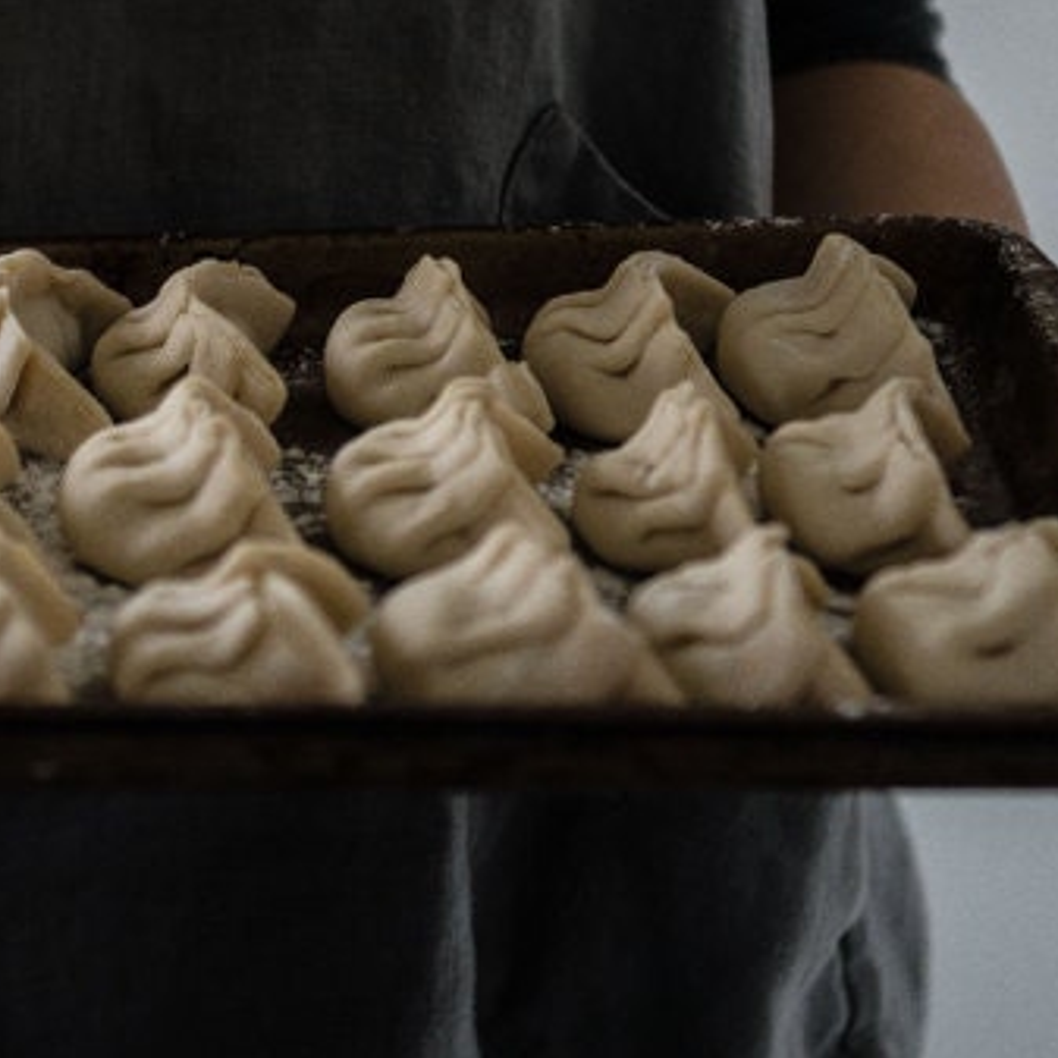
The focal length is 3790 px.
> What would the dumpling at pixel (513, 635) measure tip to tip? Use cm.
~5.4 centimeters
